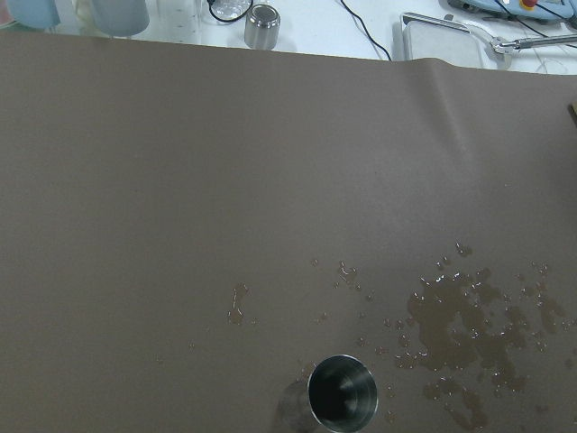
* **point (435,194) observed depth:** 20.0 inches
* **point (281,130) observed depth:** 20.0 inches
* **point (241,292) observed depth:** 16.0 inches
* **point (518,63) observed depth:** 32.5 inches
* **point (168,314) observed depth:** 15.1 inches
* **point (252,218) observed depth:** 17.5 inches
